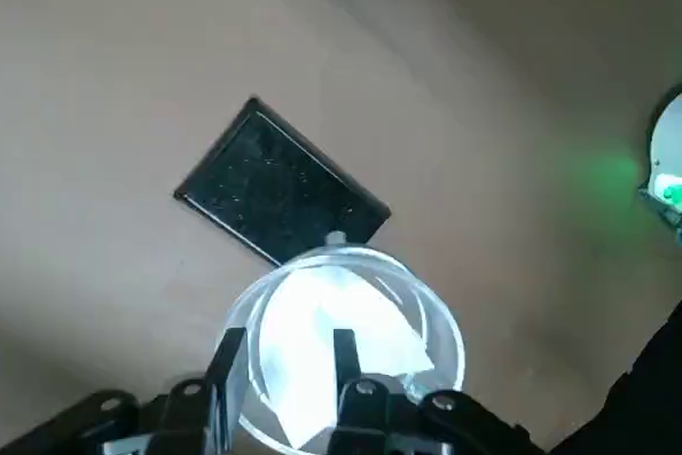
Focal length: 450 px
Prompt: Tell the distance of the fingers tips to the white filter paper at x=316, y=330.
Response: 21 millimetres

